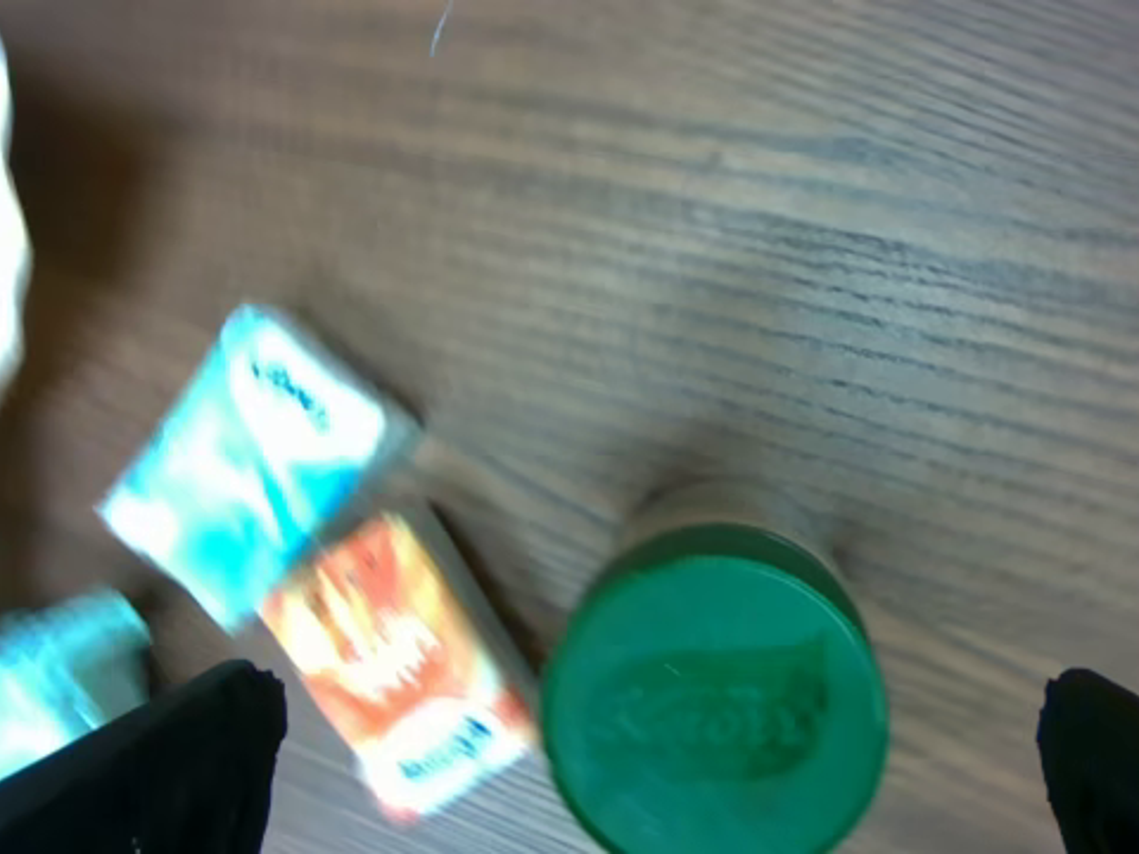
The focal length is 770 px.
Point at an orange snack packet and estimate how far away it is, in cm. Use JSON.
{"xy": [373, 617], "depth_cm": 21.0}
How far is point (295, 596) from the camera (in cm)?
21.3
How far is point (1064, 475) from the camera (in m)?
0.22
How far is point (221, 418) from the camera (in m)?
0.21
